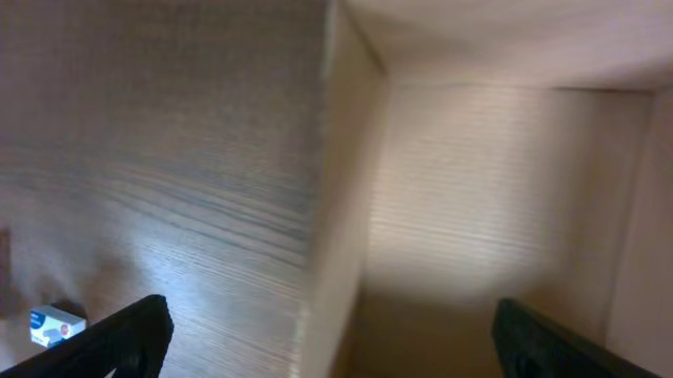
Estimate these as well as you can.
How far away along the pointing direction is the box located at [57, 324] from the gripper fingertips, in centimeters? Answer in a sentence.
The forward distance from the fingertips along the approach axis to the box located at [57, 324] is 14.0 cm.
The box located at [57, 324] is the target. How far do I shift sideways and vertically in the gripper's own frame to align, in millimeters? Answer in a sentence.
The in-plane displacement from the gripper axis to the box located at [57, 324] amounts to 236 mm left and 155 mm down.
